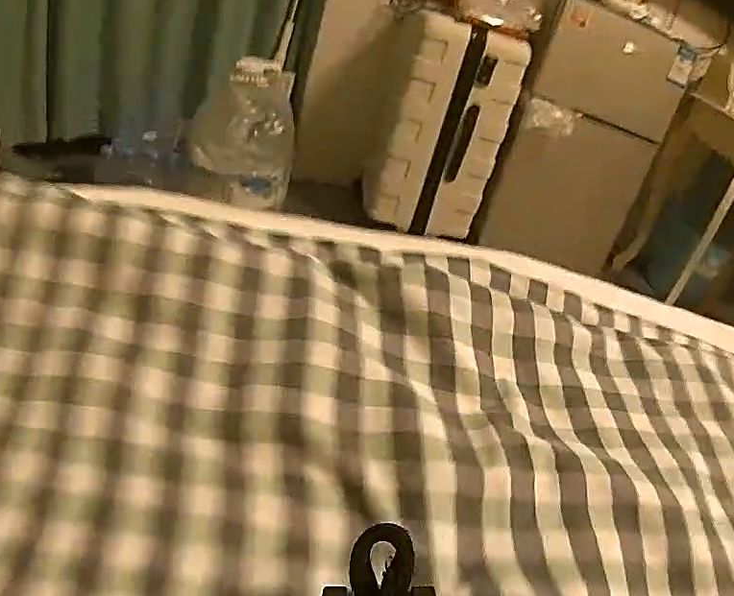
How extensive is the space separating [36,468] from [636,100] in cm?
154.2

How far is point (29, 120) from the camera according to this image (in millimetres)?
1653

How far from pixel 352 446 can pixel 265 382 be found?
0.04m

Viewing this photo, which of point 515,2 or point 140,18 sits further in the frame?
point 140,18

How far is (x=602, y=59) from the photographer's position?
51.19 inches

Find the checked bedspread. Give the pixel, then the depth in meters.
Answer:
(12, 423), 0.166 meters

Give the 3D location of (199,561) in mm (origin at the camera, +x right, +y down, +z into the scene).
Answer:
(-47, 71, 147)

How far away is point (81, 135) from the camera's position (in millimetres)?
1768

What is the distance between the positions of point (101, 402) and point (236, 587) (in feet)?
0.26

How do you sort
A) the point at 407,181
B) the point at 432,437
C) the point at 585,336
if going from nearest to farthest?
the point at 432,437 < the point at 585,336 < the point at 407,181

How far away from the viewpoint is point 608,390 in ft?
0.76

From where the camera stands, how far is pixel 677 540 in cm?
17.8

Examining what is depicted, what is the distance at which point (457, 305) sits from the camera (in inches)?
9.57

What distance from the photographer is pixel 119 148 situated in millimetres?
1311

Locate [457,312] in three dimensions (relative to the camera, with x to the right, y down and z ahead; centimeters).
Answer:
(3.7, 0.5, 24.1)

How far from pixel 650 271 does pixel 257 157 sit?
4.171ft

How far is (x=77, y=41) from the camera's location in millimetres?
1587

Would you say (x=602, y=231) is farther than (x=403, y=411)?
Yes
